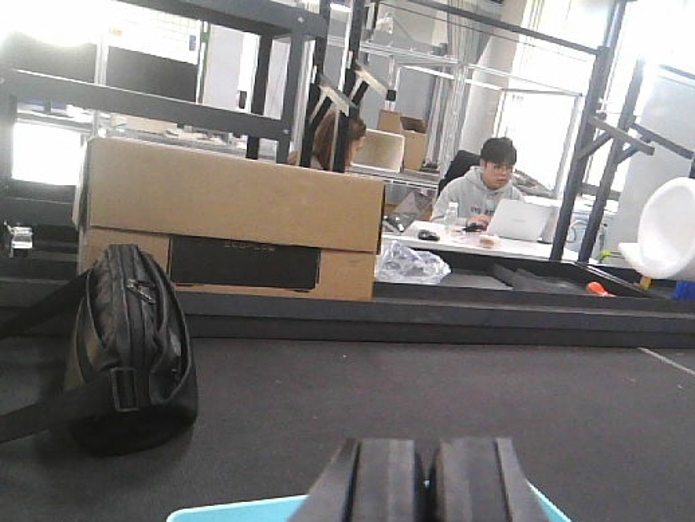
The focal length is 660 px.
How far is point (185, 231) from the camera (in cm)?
105.6
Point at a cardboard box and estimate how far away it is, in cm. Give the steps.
Pixel: (234, 224)
Opposite edges: (77, 201), (376, 249)
Size in pixels = sqrt((376 - 77)**2 + (249 - 201)**2) = 303 px
True size ~ 47.7 cm
Depth = focal length * true size / size in pixels = 660 * 47.7 / 303 = 103.9 cm
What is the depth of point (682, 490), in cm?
84.0
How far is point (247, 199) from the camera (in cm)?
107.1
